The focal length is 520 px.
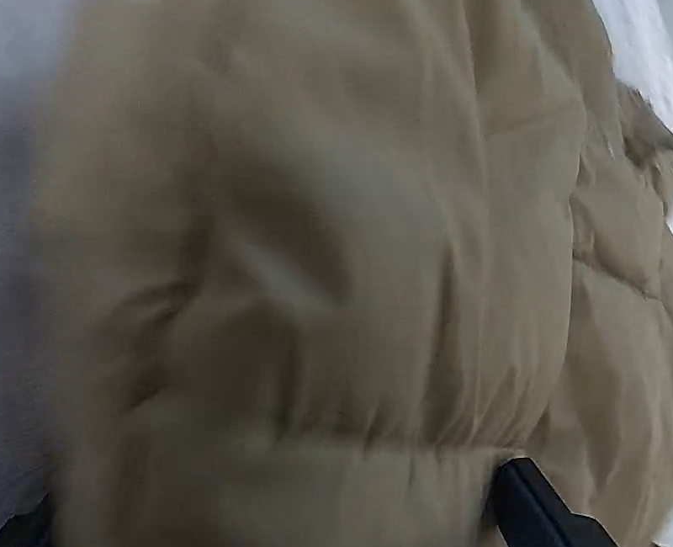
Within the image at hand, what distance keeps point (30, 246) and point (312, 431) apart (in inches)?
2.74

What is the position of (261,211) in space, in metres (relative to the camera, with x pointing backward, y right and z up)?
(-0.091, -0.013, 0.011)

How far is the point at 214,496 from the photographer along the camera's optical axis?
0.270ft

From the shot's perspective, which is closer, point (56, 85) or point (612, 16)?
point (56, 85)

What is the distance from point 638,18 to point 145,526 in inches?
37.04

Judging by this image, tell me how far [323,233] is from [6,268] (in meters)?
0.07

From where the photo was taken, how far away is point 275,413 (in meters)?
0.09

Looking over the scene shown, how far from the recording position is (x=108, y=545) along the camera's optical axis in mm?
79

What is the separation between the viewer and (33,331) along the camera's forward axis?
3.72 inches

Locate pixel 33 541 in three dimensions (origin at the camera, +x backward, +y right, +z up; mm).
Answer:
(-73, -55, -48)

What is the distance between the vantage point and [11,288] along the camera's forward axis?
3.62 inches

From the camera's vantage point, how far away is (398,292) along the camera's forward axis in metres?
0.10

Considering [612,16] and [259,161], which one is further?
[612,16]

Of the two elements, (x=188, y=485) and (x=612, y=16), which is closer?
(x=188, y=485)

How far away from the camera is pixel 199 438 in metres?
0.09

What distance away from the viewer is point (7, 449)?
0.286 ft

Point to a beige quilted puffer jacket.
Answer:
[341,166]
